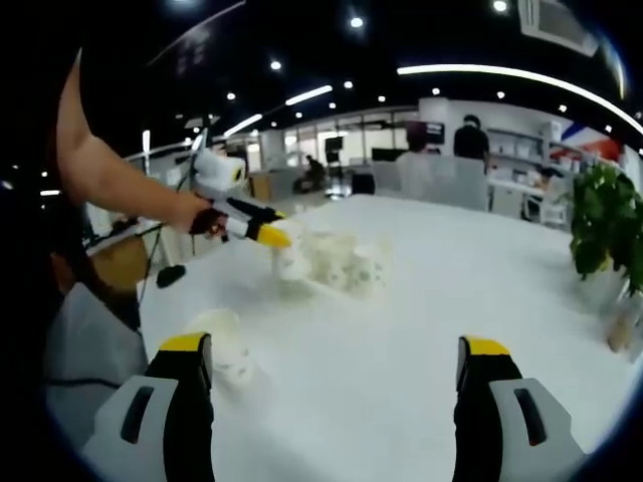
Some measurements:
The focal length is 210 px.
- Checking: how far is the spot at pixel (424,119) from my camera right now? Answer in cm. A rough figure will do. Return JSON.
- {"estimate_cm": 411}
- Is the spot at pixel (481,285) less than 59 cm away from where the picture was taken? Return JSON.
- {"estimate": true}
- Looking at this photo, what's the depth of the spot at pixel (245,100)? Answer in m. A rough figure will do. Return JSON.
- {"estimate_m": 3.82}
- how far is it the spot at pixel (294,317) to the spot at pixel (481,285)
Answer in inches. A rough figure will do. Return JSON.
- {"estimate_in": 15}
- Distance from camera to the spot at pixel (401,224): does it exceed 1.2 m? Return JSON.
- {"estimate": false}
